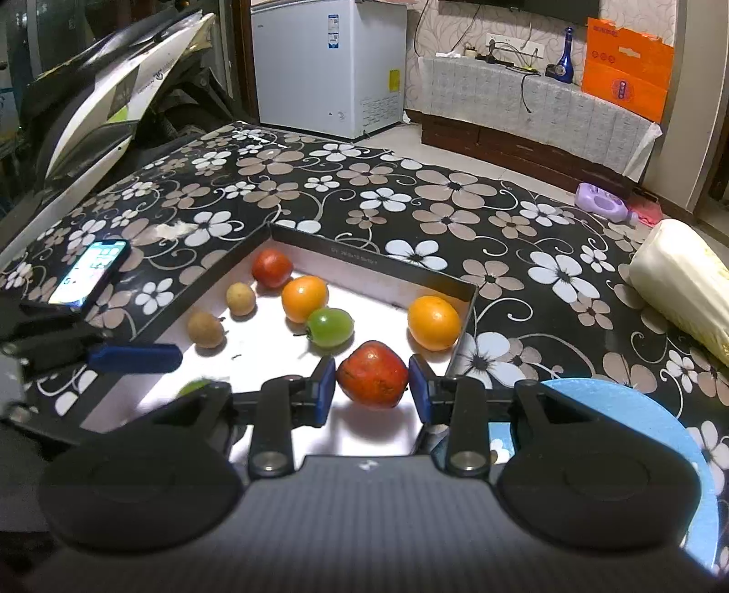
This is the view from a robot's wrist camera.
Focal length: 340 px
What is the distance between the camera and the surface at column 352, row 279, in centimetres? 25.8 centimetres
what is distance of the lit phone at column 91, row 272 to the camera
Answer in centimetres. 27.0 centimetres
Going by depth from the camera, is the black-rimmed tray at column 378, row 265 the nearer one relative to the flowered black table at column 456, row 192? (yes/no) Yes
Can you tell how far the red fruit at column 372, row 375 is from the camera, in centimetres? 13.1 centimetres
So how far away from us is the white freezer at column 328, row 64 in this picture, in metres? 1.536 metres
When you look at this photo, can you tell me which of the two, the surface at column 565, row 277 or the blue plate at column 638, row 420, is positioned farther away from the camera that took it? The surface at column 565, row 277
